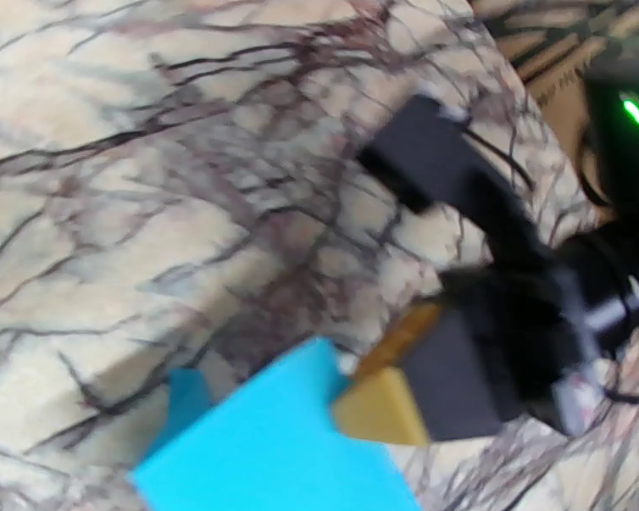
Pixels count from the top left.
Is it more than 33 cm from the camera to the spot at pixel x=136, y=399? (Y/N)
N.
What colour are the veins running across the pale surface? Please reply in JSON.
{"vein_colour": "dark purplish grey"}
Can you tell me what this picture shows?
A black robotic gripper is next to a bright blue object and a small yellow piece, over a cream surface with dark, marble-like veins.
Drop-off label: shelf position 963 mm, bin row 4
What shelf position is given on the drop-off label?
The shelf position is 963 mm.
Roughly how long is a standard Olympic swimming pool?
A standard Olympic swimming pool is 50 metres long.
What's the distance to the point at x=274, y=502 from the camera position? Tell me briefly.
The depth is 20.2 cm.
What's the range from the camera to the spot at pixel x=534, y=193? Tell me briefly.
Estimated at 50.0 cm.
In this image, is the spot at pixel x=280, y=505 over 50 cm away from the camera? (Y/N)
N.
